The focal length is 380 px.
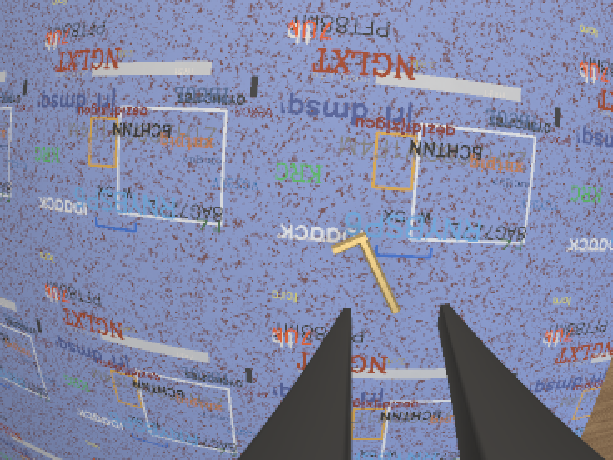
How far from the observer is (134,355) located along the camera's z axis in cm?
35.7

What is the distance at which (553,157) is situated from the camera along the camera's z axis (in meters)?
0.27

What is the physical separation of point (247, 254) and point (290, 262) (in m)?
0.04

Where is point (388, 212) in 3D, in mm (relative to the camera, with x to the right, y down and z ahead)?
(65, -13, 299)

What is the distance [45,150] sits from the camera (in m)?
0.32

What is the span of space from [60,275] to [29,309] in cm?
8.2

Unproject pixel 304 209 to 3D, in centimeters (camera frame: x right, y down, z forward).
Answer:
(-0.2, -1.6, 30.5)

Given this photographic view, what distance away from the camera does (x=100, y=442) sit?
400 mm

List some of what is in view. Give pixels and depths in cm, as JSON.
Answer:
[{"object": "hex key", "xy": [372, 264], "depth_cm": 30.2}]

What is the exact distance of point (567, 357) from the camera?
316 millimetres

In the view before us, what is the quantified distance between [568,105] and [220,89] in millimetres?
296

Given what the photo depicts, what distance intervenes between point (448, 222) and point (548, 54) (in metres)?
0.17

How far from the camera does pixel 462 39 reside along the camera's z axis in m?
0.26

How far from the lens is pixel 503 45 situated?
0.844 ft

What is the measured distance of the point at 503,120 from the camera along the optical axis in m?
0.27
